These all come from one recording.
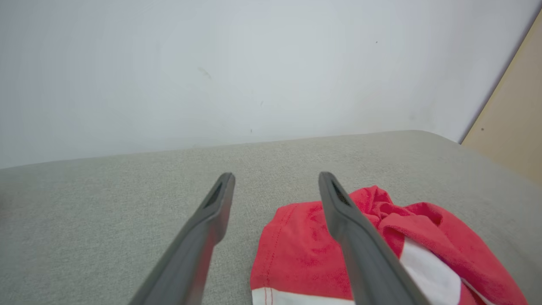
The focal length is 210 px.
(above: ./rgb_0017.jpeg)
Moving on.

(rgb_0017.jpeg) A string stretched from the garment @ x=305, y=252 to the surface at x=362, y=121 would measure 74.6 centimeters.
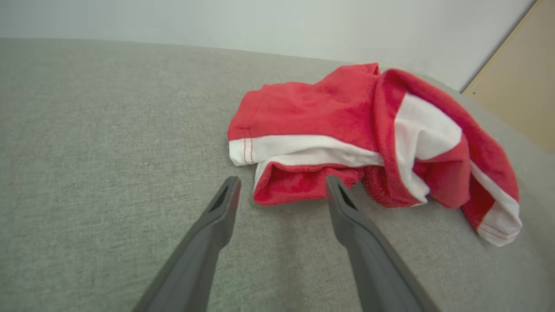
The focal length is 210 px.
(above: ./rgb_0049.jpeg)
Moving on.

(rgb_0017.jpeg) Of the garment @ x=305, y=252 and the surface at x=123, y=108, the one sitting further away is the surface at x=123, y=108.
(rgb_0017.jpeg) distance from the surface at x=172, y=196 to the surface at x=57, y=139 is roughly 47.3 centimeters
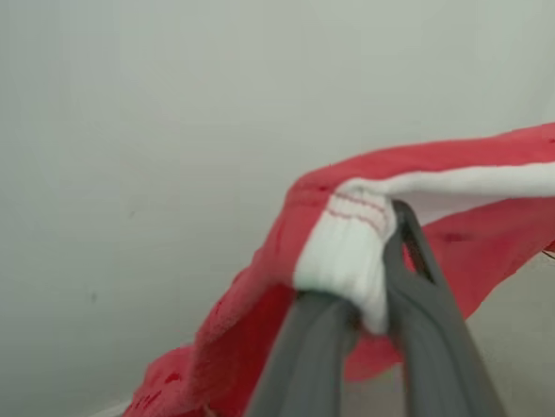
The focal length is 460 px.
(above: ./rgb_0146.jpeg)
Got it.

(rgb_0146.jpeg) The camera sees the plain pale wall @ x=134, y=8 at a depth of 31.0 centimeters.
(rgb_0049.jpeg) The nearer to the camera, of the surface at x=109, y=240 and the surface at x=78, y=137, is the surface at x=109, y=240.
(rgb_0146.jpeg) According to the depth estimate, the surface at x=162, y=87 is 35.0 centimeters from the camera.
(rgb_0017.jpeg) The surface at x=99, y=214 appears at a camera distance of 21.8 centimeters.
